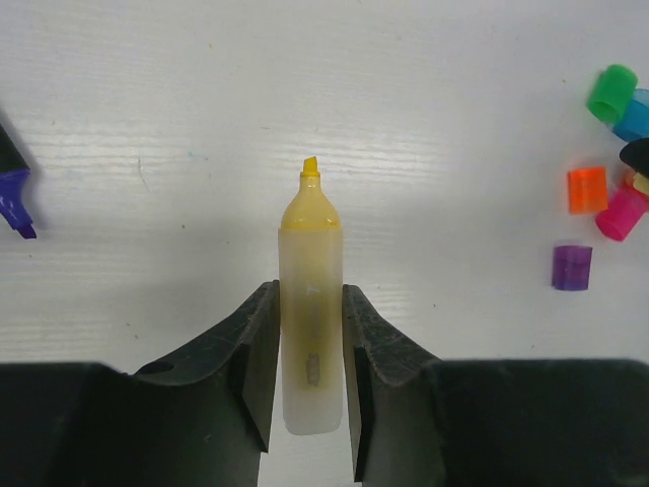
**Question:** how wide would u say the purple cap at pixel (x=571, y=263) is
**Answer:** about 1.0 in

